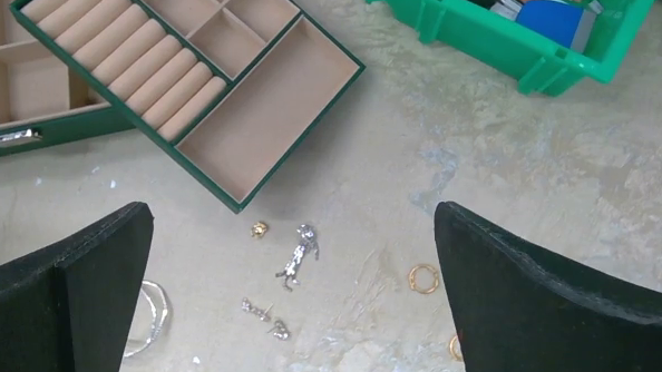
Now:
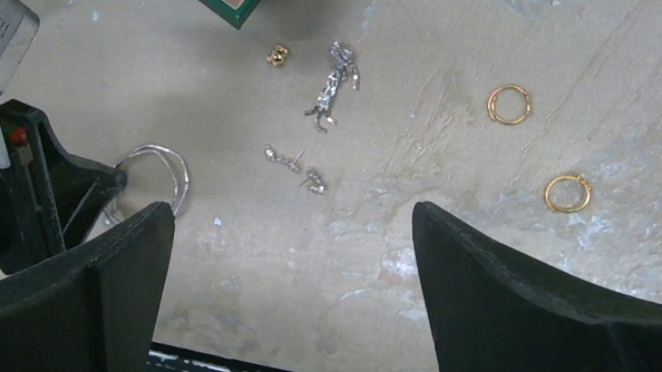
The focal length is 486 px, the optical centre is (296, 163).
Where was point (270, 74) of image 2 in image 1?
[251, 243]
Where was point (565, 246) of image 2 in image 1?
out of view
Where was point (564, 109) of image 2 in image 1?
hidden
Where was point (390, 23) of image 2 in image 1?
[342, 214]
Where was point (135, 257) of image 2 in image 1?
on the gripper
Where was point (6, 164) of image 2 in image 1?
hidden
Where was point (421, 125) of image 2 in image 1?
[362, 289]
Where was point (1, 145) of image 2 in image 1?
hidden
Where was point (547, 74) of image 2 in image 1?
hidden
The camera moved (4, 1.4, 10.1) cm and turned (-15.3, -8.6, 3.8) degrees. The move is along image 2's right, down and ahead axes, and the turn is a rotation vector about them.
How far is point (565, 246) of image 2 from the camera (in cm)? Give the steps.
In image 1: out of view, so can't triangulate
Estimated depth ~ 26.9 cm
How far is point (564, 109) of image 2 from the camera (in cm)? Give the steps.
In image 1: hidden, so can't triangulate
Estimated depth ~ 26.1 cm
